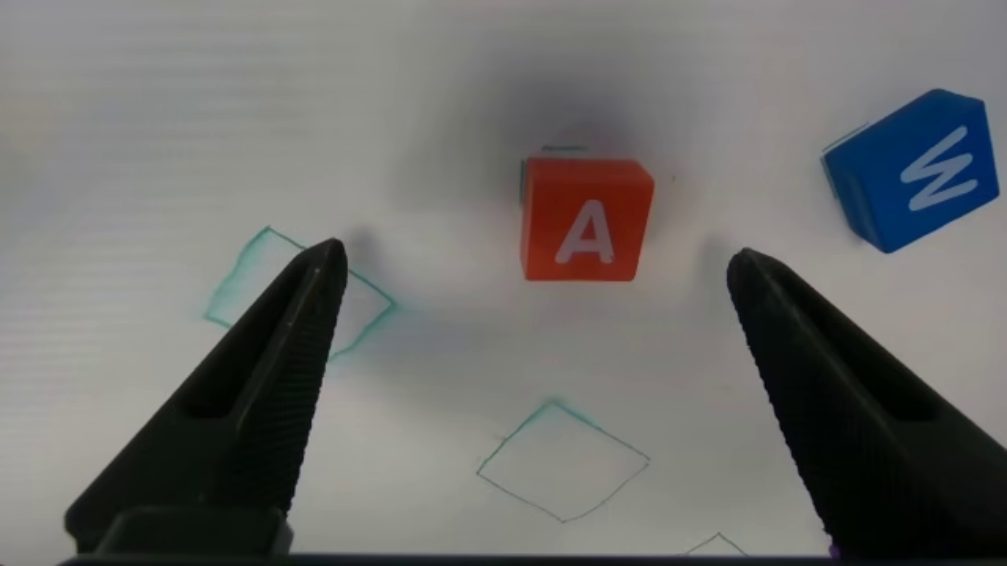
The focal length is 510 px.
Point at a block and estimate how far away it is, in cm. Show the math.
Position in the image: (586, 220)
Edges: (523, 218), (645, 221)
Apparent size = √((645 − 523)² + (221 − 218)²) = 122 px
Actual size ≈ 3.1 cm
Distance = focal length × actual size / apparent size = 510 × 3.1 / 122 = 13.0 cm
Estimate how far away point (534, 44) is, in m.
0.118
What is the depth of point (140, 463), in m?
0.066
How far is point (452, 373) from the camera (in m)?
0.169
